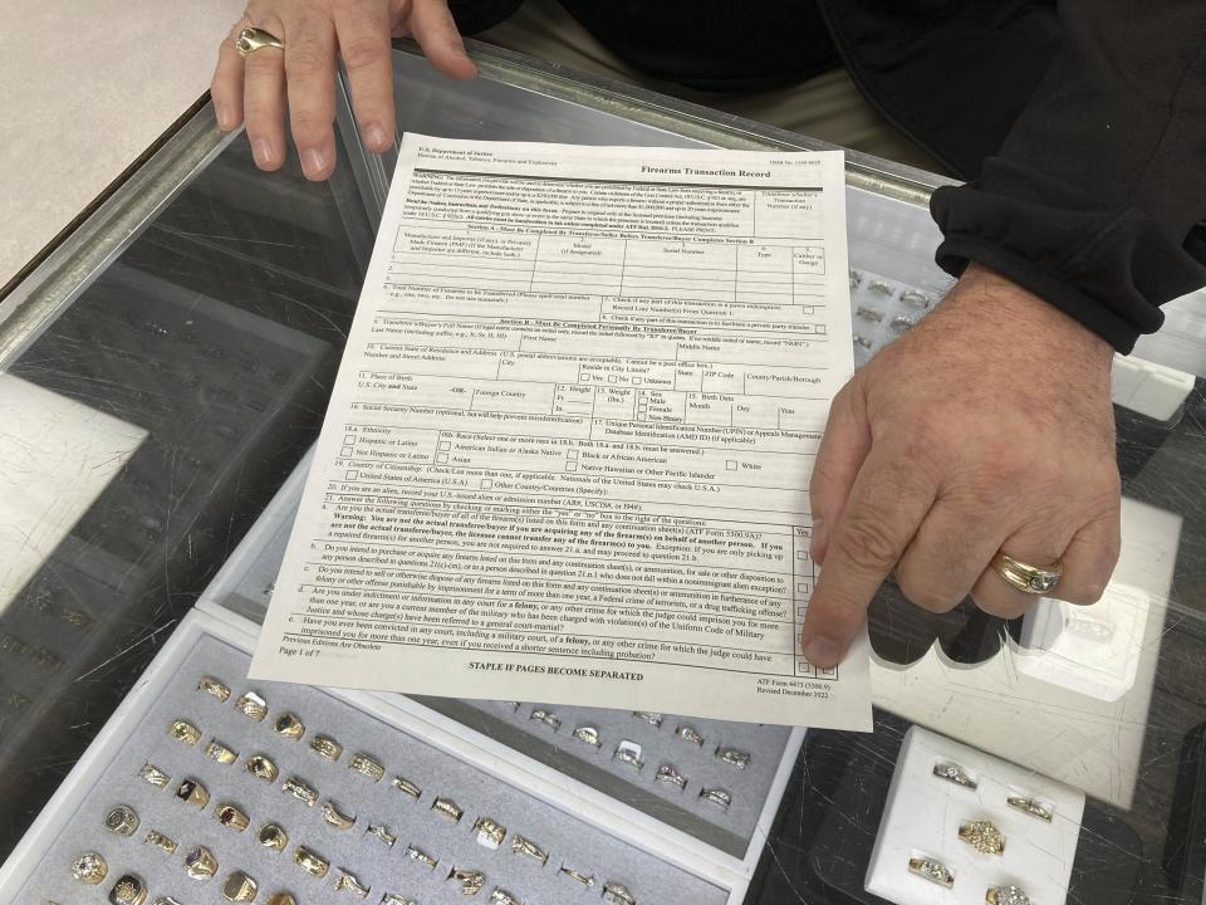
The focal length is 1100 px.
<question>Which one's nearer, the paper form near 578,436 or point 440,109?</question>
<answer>That would be the paper form near 578,436.</answer>
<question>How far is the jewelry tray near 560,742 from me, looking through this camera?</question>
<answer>Roughly 44.5 cm.</answer>
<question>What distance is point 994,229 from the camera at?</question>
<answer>I'd say 44.3 cm.</answer>
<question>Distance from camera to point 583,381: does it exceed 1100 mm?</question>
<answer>no</answer>
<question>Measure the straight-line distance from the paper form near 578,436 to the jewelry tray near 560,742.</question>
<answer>That's roughly 12.4 cm.</answer>
